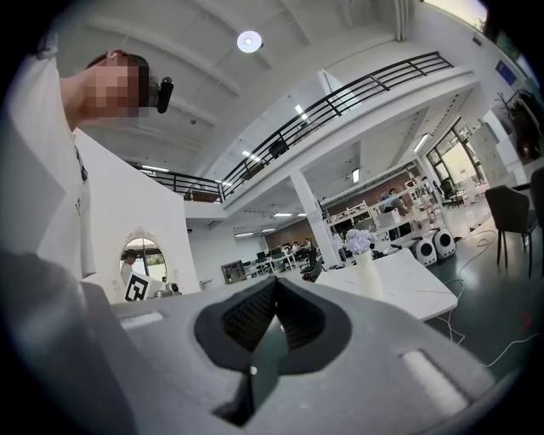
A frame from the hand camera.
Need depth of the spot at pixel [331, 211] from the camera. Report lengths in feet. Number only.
21
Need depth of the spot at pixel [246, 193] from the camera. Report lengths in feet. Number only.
10
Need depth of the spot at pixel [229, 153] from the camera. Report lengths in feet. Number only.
19
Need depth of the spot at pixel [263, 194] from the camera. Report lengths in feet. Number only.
9
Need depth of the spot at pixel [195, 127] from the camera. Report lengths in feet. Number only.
13
